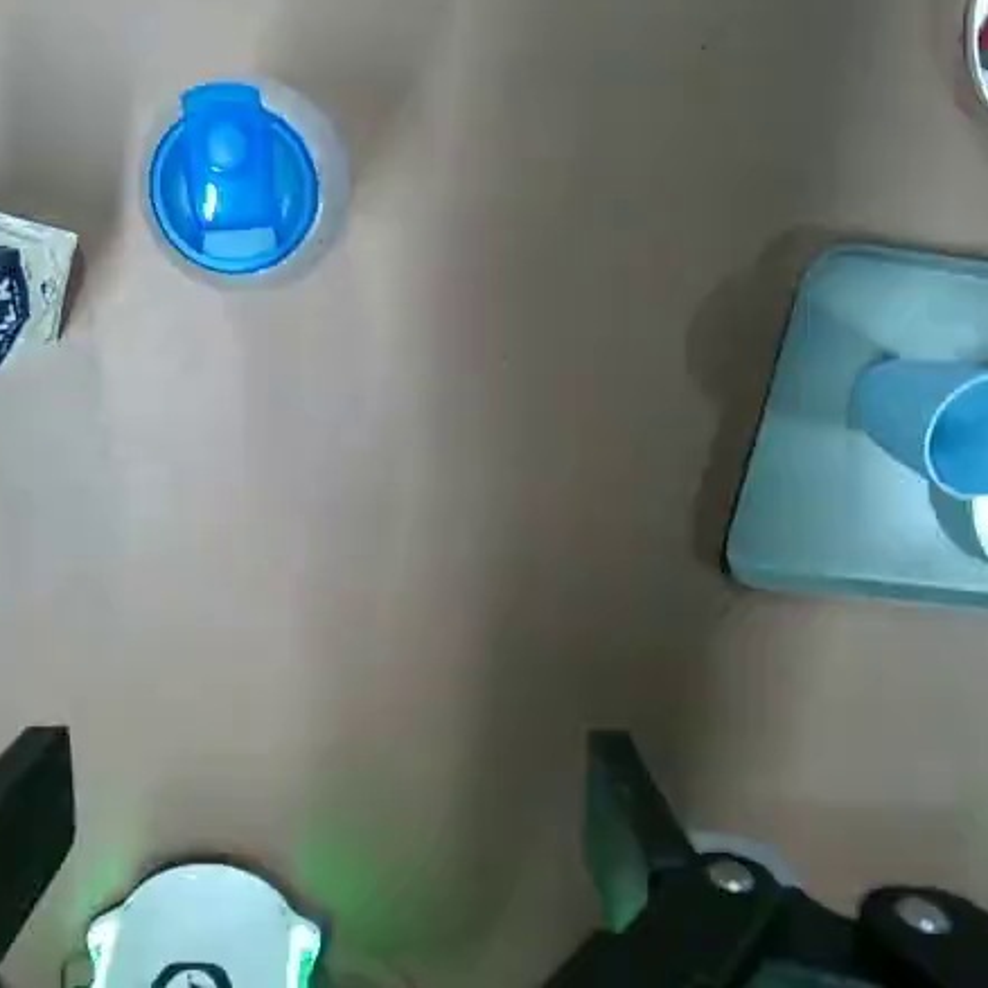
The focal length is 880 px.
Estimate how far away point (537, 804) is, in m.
0.713
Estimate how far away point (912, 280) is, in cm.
59.0
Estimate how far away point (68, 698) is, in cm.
65.5
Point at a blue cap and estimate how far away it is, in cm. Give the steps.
Position in the image: (233, 174)
Endpoints: (175, 125), (292, 250)
Apparent size = √((292 - 175)² + (250 - 125)²) = 171 px
Real size ≈ 6.0 cm
Depth = focal length · real size / apparent size = 880 · 6.0 / 171 = 30.9 cm
